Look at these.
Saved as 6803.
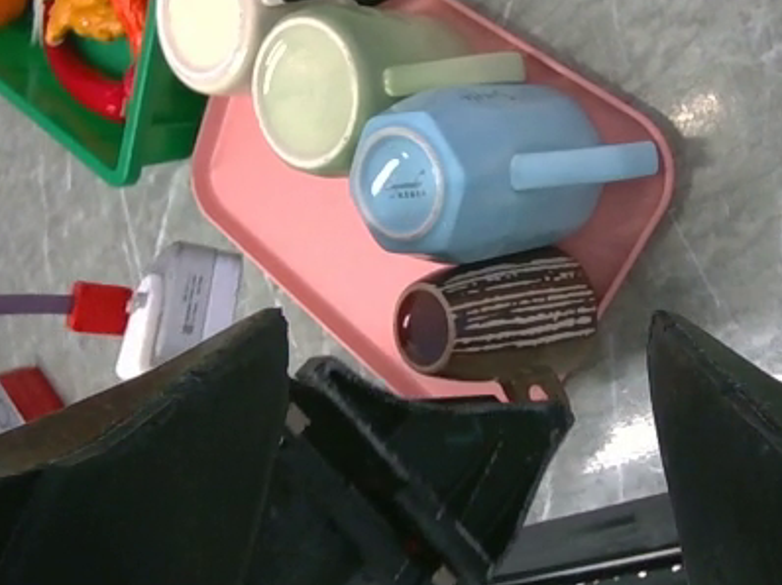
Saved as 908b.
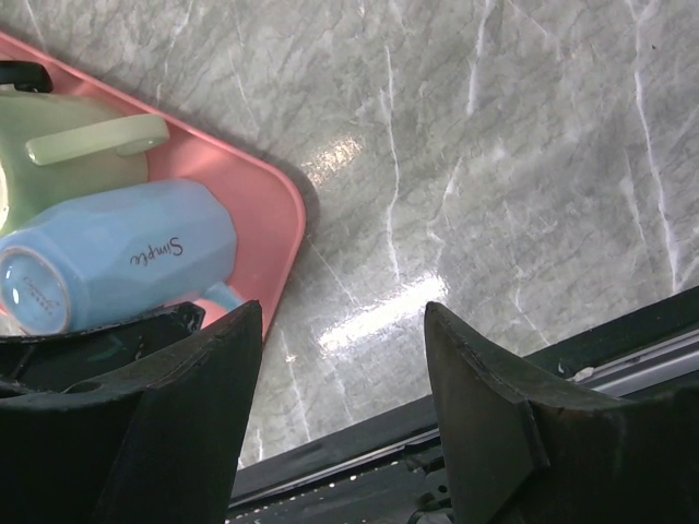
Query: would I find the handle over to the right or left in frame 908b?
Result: Left.
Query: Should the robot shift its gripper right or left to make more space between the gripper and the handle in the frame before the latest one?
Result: Left.
